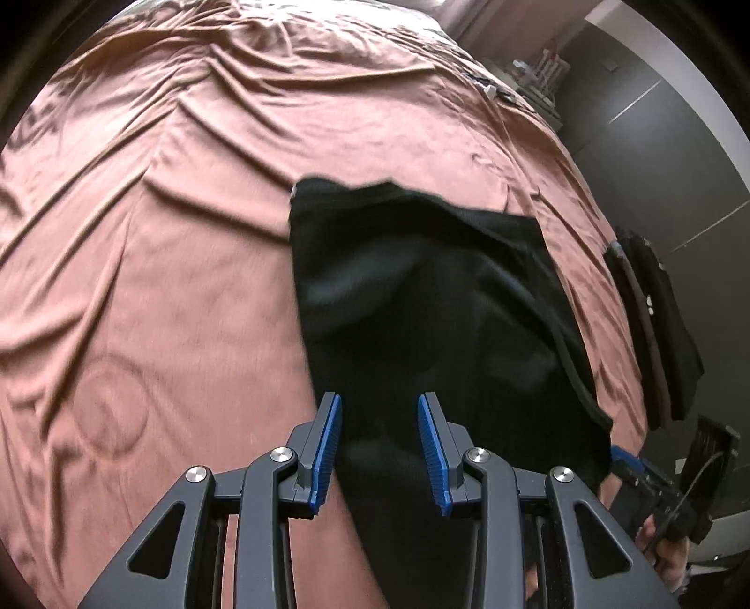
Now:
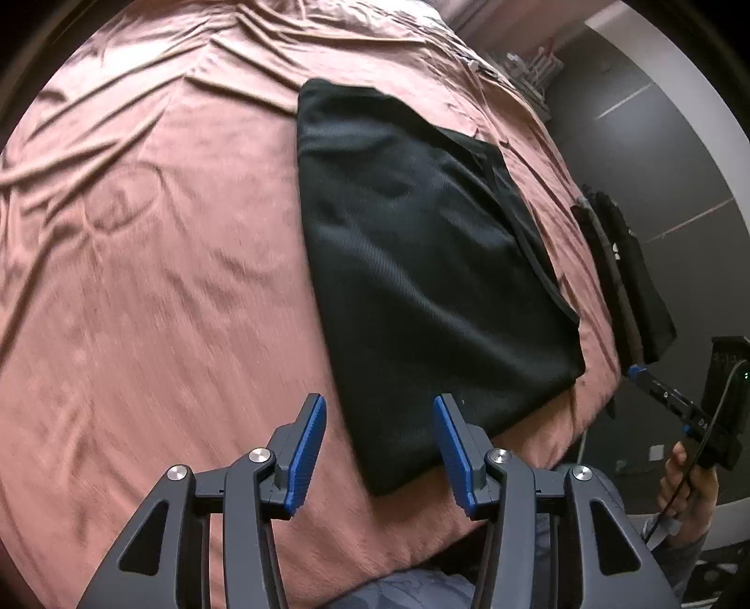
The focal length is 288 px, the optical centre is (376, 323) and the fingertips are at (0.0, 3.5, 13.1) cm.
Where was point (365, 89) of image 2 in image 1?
[379, 187]
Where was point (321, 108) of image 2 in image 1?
[322, 240]
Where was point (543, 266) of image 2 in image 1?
[582, 377]
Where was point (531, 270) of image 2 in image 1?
[570, 388]
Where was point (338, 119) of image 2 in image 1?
[346, 256]
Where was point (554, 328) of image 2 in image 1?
[586, 439]
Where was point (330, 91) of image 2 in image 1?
[332, 206]
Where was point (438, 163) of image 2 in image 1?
[475, 277]
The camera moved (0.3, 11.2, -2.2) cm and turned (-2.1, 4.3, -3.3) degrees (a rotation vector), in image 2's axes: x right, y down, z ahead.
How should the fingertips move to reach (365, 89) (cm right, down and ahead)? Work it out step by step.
Same point in image 1: (379, 187)
Lens distortion: too large to triangulate
Depth ≈ 19.5 cm
Right of the camera ≈ -0.9 cm
Down from the camera ≈ -21.0 cm
From the fingertips = (right, down, depth) - fingertips = (-0.9, -21.0, 19.5) - (0.0, 3.5, 13.1) = (-0.9, -24.5, 6.4) cm
Would closing now pinch that exact spot? no
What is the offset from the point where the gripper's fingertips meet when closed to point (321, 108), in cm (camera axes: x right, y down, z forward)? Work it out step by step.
Same point in image 1: (322, 240)
Lens distortion: too large to triangulate
Depth ≈ 17.8 cm
Right of the camera ≈ -4.3 cm
Down from the camera ≈ -16.9 cm
From the fingertips = (right, down, depth) - fingertips = (-4.3, -16.9, 17.8) - (0.0, 3.5, 13.1) = (-4.3, -20.4, 4.7) cm
Would closing now pinch that exact spot? no
